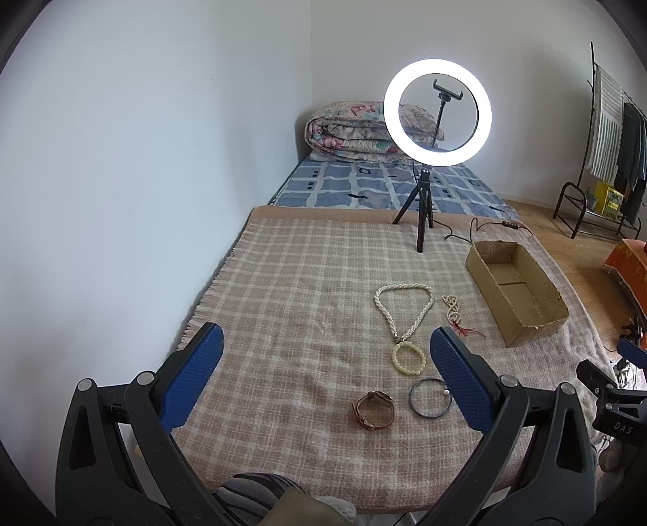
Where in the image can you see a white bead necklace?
(382, 302)

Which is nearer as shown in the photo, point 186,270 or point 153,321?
point 153,321

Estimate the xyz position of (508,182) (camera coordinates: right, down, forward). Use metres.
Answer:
(1.536, -0.609, 1.613)

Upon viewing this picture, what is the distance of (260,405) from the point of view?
310mm

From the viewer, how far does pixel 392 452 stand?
24.7 cm

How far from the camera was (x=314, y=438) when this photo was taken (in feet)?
0.89

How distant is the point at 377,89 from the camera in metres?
1.40

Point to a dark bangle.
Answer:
[420,409]

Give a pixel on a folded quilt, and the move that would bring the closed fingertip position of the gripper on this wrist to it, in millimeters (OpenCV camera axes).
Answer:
[347,129], offset (118, -682, 1038)

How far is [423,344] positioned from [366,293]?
15.5 cm

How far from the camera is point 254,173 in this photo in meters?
0.74

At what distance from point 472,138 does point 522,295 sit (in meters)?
0.38

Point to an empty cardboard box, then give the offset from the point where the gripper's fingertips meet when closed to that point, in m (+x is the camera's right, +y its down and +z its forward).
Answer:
(516, 291), offset (0.447, 0.050, 0.322)

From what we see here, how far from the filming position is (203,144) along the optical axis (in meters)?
0.45

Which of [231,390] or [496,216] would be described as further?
[496,216]

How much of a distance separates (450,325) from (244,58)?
835mm

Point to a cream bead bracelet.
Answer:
(409, 356)

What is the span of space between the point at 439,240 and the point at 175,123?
681 millimetres

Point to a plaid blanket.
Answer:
[282, 283]

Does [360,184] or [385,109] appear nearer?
[385,109]

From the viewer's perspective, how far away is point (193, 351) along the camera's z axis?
0.264 feet

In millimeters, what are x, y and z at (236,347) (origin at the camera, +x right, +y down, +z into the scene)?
(-152, 158, 390)

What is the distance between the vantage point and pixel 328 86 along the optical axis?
1.43 m
